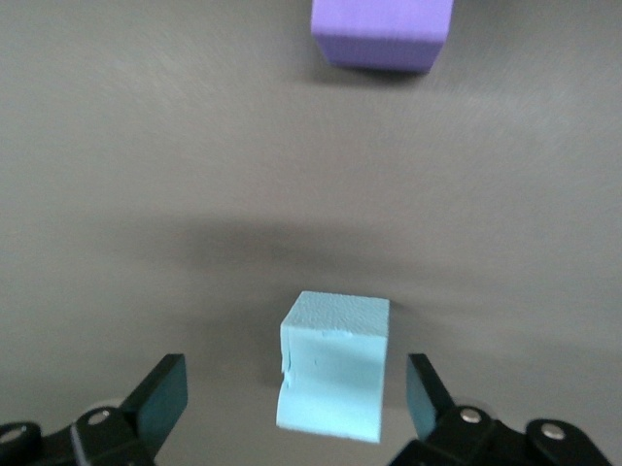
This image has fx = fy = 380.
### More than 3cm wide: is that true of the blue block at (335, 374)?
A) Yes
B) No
A) Yes

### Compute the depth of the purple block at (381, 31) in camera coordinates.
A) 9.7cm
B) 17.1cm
B) 17.1cm

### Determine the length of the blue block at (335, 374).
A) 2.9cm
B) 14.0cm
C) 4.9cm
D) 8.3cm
D) 8.3cm

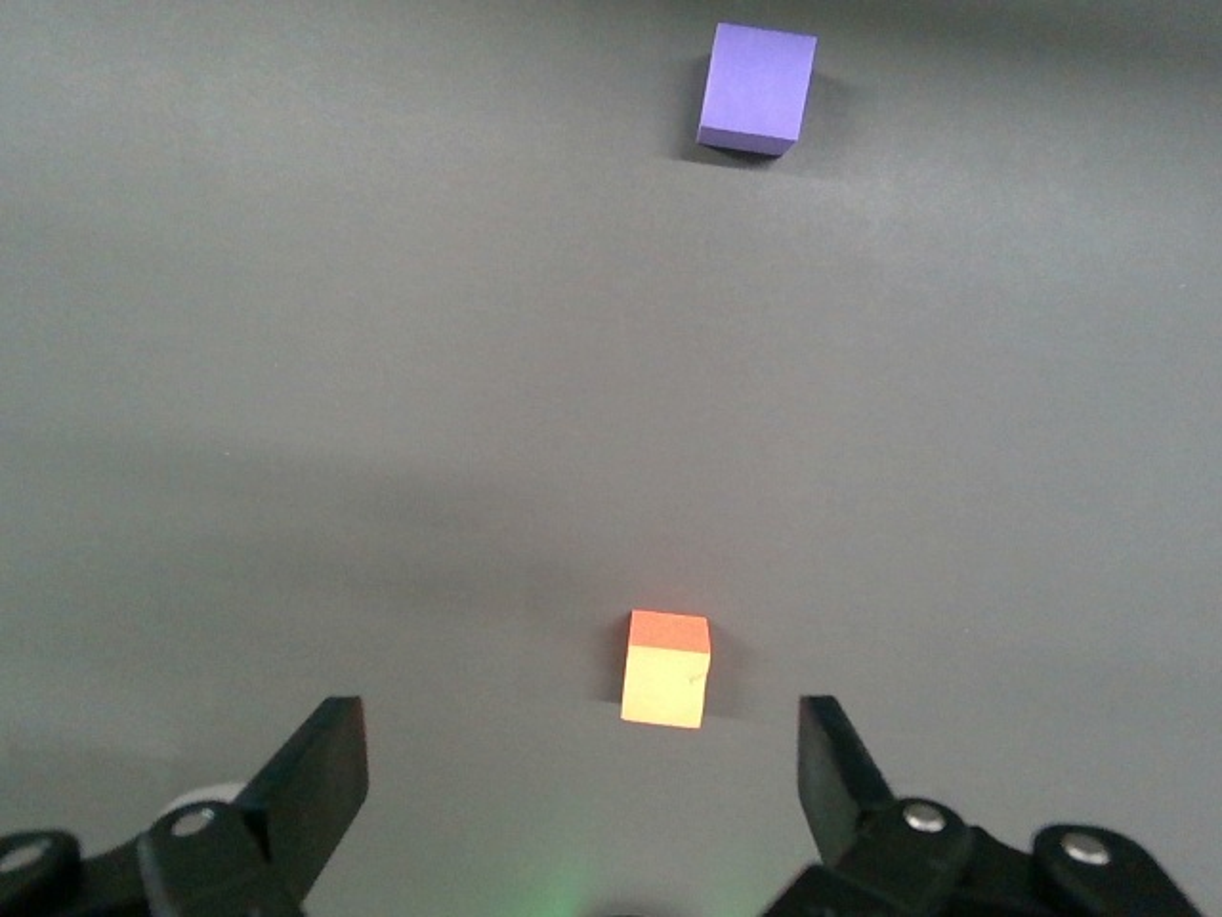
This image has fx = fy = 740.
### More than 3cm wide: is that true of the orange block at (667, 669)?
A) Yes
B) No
A) Yes

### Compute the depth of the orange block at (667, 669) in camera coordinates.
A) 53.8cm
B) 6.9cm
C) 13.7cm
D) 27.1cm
A) 53.8cm

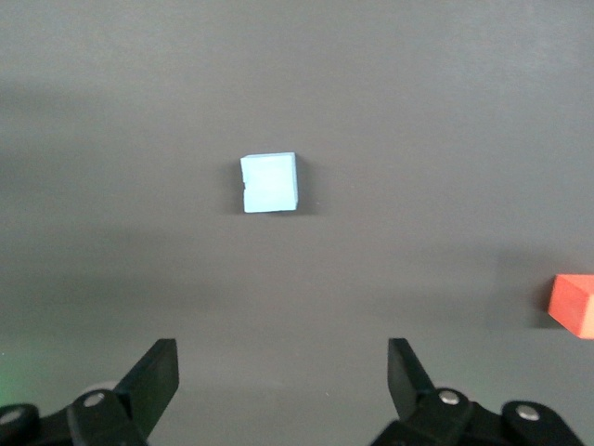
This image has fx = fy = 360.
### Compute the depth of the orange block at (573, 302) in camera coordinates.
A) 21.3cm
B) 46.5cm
B) 46.5cm

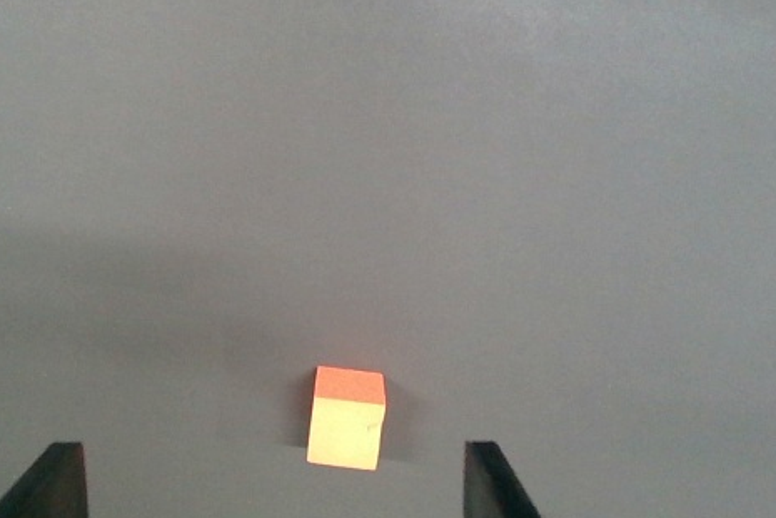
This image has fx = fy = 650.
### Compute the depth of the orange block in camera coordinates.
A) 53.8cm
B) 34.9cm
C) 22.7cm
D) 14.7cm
A) 53.8cm

